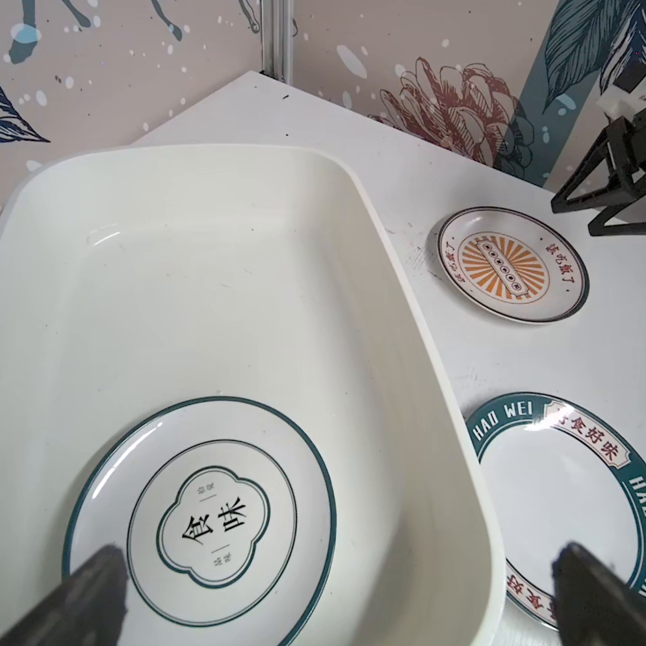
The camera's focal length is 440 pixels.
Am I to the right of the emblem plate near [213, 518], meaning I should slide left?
yes
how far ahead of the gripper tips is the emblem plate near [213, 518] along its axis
16.3 centimeters
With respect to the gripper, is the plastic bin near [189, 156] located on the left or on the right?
left
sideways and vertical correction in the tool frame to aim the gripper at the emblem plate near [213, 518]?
8.8 centimeters left, 18.1 centimeters down
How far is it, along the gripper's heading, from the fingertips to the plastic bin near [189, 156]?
42.2 centimeters
